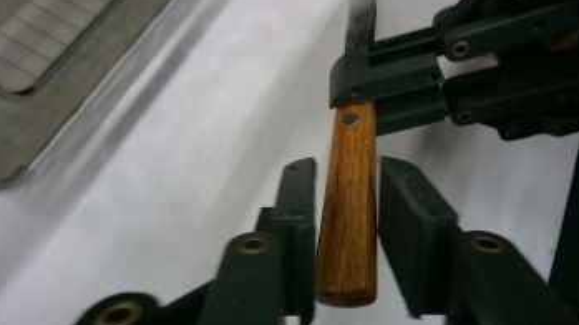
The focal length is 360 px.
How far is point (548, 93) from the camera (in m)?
0.130
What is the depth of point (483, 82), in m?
0.139
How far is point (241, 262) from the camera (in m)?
0.062
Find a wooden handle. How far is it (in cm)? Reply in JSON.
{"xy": [345, 264], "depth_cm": 8.3}
